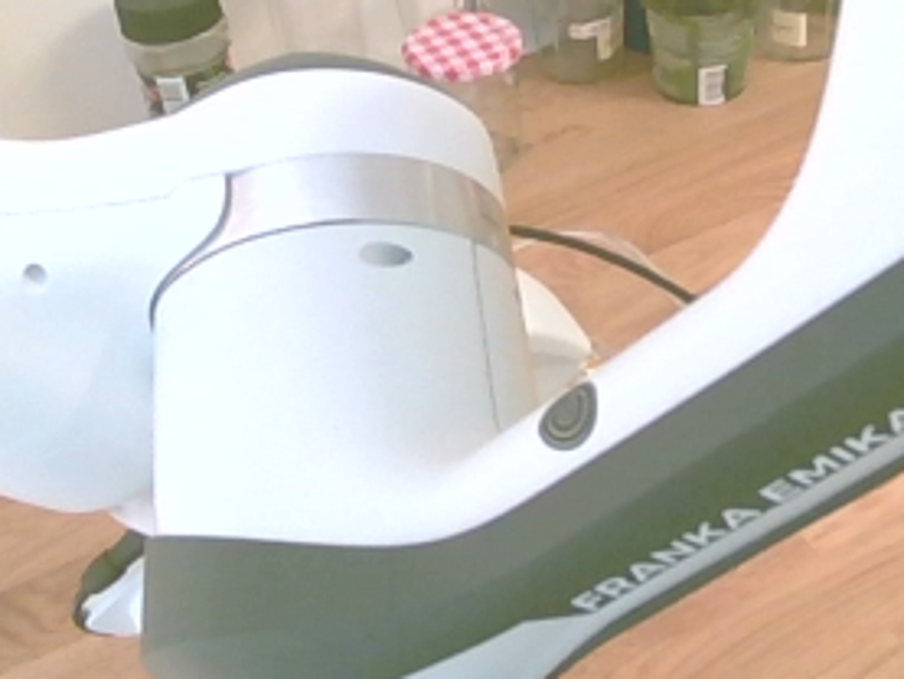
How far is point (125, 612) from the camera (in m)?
0.463
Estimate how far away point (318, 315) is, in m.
0.294
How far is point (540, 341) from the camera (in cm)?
46.5
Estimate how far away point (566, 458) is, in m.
0.244
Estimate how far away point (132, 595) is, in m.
0.463
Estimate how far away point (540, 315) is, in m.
0.471
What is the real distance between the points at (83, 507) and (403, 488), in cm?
14.1
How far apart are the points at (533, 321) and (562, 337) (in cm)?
2.1
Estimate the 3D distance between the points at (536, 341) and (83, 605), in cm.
18.8
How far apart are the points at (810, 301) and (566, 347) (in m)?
0.268
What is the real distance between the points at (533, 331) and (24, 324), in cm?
19.2
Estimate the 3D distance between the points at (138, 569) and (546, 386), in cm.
16.2
